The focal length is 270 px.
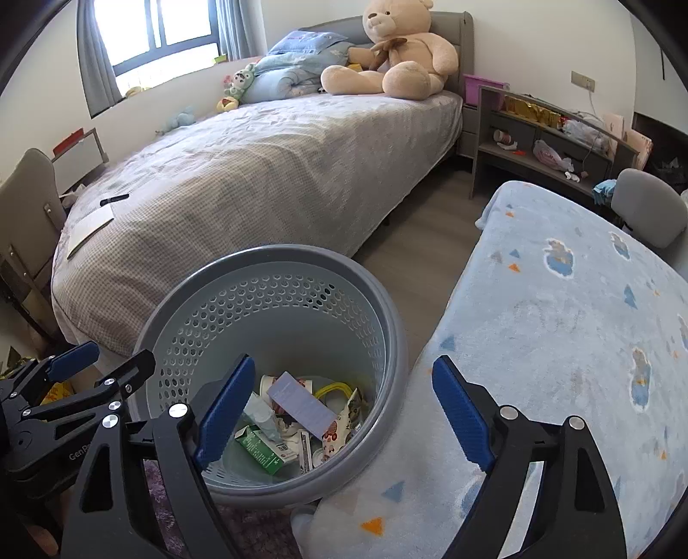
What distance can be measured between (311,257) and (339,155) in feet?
1.442

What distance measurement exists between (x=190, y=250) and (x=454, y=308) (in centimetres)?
41.6

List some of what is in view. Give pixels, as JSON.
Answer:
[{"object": "window", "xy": [171, 38]}]

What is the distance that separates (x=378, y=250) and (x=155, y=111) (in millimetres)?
1679

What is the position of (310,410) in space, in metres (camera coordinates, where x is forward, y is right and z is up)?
(0.338, -0.047, -0.170)

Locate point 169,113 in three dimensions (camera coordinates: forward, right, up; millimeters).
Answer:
(1159, -1150, 1149)

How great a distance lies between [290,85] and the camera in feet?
3.848

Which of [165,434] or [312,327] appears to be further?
[312,327]

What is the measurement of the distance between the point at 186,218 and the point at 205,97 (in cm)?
166.9

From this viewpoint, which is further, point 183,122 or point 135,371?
point 183,122

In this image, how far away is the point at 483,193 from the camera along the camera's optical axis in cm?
122.1

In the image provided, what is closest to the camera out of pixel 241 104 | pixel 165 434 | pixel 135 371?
pixel 165 434

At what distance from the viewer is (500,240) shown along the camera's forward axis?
304mm

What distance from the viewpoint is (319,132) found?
54.6cm

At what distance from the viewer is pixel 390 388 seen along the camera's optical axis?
6.59 inches

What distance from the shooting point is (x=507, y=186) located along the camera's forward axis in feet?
1.352

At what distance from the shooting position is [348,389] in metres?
0.400

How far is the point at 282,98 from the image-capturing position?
119.8 centimetres
